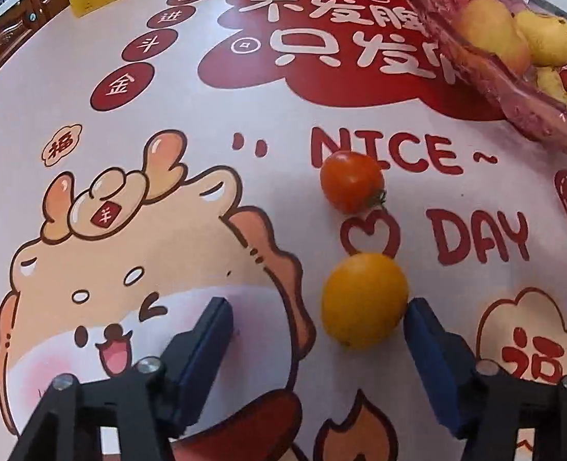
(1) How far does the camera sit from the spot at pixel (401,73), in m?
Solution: approx. 0.215m
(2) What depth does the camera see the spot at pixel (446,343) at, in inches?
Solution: approx. 3.2in
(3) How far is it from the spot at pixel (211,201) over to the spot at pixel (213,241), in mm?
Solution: approx. 22mm
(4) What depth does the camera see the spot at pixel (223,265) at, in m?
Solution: approx. 0.139m
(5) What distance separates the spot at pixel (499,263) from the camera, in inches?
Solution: approx. 5.4in
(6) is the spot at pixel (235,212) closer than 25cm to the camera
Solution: yes
